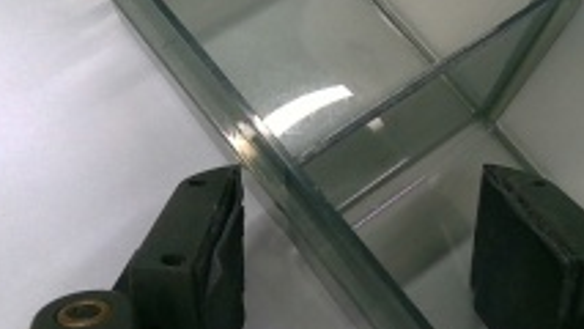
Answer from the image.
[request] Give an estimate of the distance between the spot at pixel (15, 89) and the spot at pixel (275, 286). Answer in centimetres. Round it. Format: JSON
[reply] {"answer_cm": 7}
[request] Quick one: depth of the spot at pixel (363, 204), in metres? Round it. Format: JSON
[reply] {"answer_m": 0.11}
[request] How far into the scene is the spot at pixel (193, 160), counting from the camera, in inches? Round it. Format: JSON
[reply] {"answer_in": 5}
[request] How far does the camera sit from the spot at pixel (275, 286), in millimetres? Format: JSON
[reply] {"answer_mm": 108}
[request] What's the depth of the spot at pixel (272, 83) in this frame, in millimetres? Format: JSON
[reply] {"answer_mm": 124}
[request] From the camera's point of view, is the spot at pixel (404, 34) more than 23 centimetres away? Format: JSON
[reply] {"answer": false}
